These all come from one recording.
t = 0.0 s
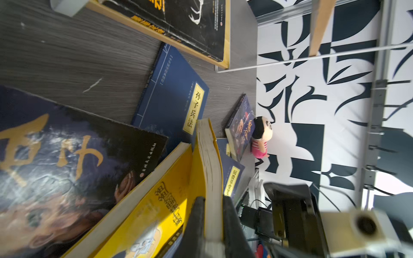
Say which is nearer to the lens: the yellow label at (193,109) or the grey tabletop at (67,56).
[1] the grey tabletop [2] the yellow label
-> [1] the grey tabletop
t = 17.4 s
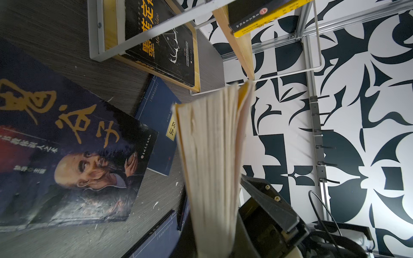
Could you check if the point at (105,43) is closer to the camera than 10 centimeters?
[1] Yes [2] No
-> [2] No
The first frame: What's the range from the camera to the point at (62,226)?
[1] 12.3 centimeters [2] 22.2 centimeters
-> [1] 12.3 centimeters
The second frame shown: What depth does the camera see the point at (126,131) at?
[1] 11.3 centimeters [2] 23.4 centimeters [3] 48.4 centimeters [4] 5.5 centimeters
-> [2] 23.4 centimeters
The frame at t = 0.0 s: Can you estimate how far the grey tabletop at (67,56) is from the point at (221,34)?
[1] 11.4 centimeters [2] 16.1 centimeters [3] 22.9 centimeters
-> [3] 22.9 centimeters
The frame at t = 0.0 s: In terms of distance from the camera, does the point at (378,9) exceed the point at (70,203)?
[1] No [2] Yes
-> [2] Yes
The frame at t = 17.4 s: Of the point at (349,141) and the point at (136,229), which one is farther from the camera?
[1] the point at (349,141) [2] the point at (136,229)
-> [1] the point at (349,141)
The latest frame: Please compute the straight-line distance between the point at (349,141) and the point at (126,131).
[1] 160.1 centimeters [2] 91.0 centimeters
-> [2] 91.0 centimeters
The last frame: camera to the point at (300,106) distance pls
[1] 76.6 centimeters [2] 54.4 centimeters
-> [1] 76.6 centimeters
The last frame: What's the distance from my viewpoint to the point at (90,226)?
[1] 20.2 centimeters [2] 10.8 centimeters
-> [1] 20.2 centimeters
